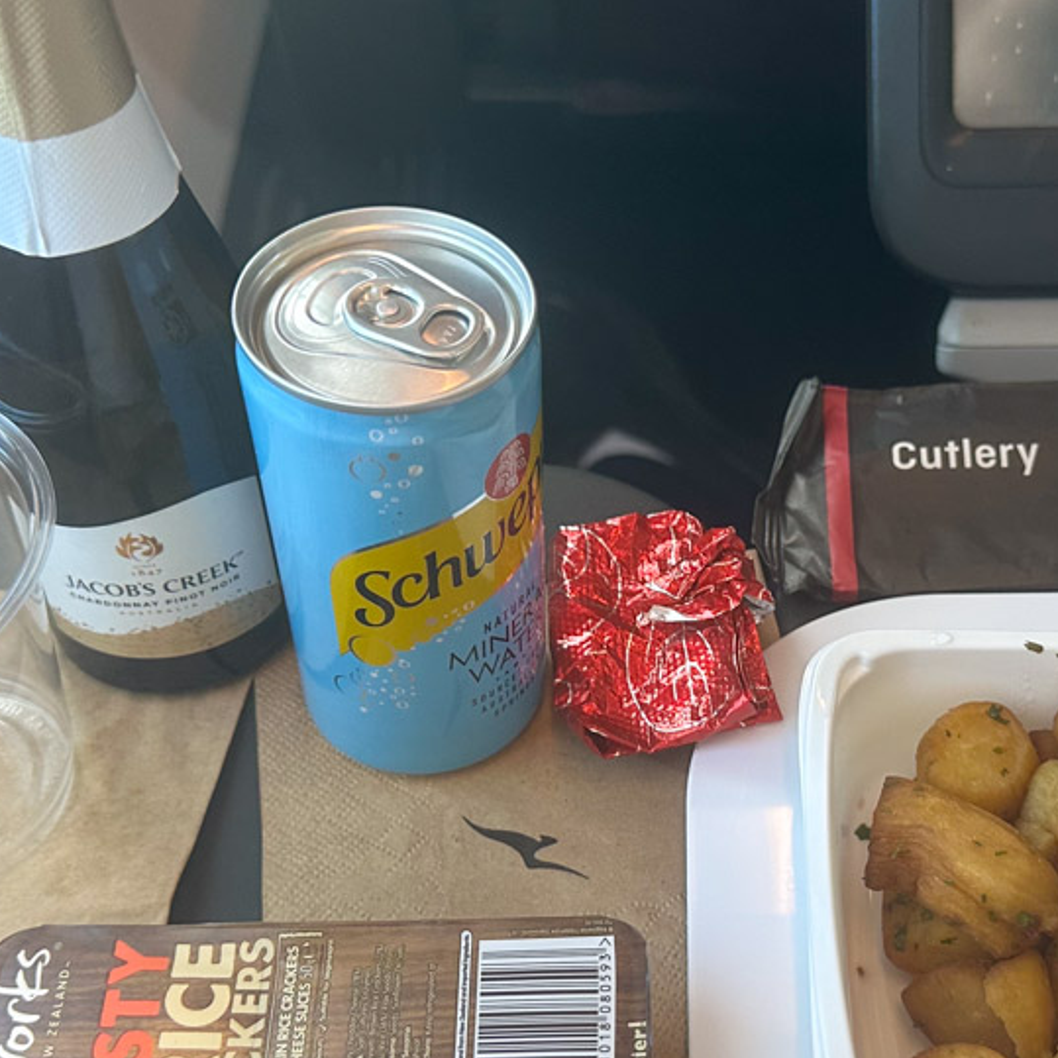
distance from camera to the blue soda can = 42.5 centimeters
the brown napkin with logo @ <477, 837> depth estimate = 47.9 centimeters
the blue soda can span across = 4.6 centimeters
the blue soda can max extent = 9.5 centimeters
